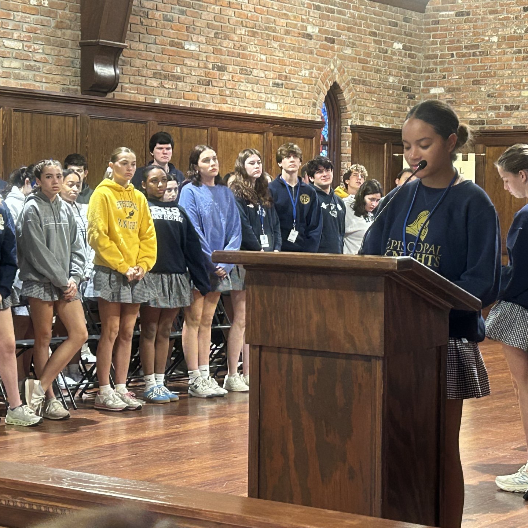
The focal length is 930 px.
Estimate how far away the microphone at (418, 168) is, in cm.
280.5
